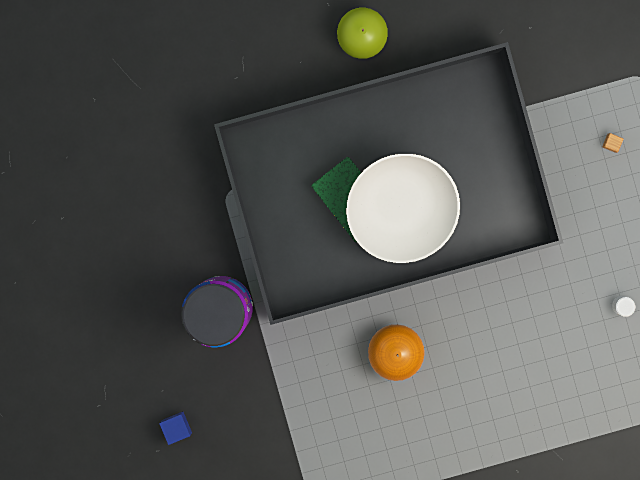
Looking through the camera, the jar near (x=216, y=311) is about 1.88 m away.
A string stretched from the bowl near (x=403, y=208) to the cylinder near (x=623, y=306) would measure 0.31 m.
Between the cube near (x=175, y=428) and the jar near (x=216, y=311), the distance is 0.21 m.
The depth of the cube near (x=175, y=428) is 2.00 m.
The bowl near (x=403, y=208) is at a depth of 1.99 m.
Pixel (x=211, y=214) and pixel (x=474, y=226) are 0.34 m apart.
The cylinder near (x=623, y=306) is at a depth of 2.00 m.
